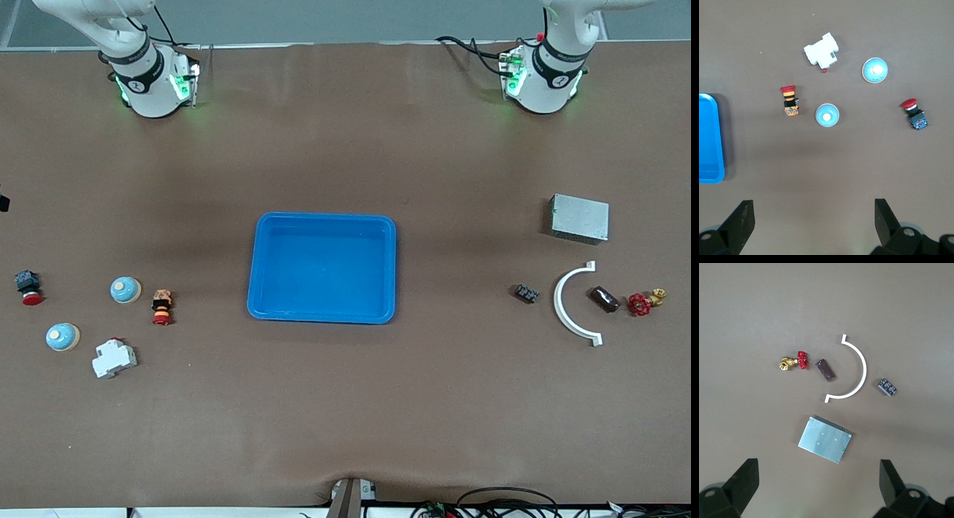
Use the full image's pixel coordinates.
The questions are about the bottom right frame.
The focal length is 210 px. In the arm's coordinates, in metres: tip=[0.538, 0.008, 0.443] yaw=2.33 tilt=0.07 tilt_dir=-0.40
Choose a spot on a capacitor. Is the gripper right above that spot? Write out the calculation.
Capacitor: at (825, 369)
Going straight down, the gripper lands at: (838, 396)
Error right in the image ≈ -0.035 m
Error up in the image ≈ 0.079 m
Image right, in the arm's axes = (cos(yaw), sin(yaw)) = (cos(2.33), sin(2.33)) = (-0.688, 0.725)
Image up, in the arm's axes = (-sin(yaw), cos(yaw)) = (-0.725, -0.688)
Move = error right · image right + error up · image up = -0.035 · (-0.688, 0.725) + 0.079 · (-0.725, -0.688) = (-0.033, -0.080) m
New position = tip + move = (0.538, 0.008) + (-0.033, -0.080) = (0.505, -0.072) m
Distance to move = √((-0.033)² + (-0.080)²) = 0.087 m
Lined up (within 0.02 m)? 0.087 ≥ 0.02, so no
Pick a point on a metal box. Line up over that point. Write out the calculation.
Metal box: at (825, 439)
Going straight down, the gripper lands at: (838, 396)
Error right in the image ≈ -0.039 m
Error up in the image ≈ -0.120 m
Image right, in the arm's axes = (cos(yaw), sin(yaw)) = (cos(2.33), sin(2.33)) = (-0.688, 0.725)
Image up, in the arm's axes = (-sin(yaw), cos(yaw)) = (-0.725, -0.688)
Move = error right · image right + error up · image up = -0.039 · (-0.688, 0.725) + (-0.120) · (-0.725, -0.688) = (0.114, 0.054) m
New position = tip + move = (0.538, 0.008) + (0.114, 0.054) = (0.652, 0.062) m
Distance to move = √(0.114² + 0.054²) = 0.126 m
Lined up before the move (within 0.02 m)? 0.126 ≥ 0.02, so no
